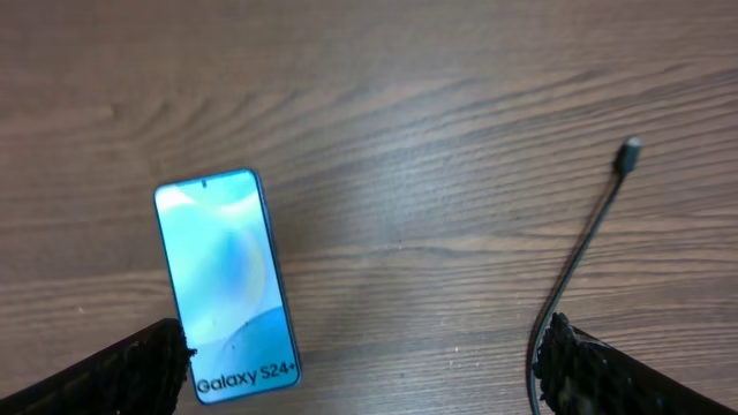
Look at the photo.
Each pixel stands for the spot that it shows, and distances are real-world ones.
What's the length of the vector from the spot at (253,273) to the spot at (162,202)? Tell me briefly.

They're about 8.1 cm apart.

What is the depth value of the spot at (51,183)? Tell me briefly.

26.5 cm.

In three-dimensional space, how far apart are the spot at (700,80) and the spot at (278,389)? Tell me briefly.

That's roughly 40.4 cm.

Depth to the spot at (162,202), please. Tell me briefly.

Estimated at 26.1 cm.

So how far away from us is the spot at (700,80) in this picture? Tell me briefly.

29.8 cm from the camera.

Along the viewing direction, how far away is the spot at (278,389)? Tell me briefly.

Estimated at 26.3 cm.

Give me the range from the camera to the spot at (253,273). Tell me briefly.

Looks like 26.3 cm.

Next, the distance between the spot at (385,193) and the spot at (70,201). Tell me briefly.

Looks like 22.6 cm.

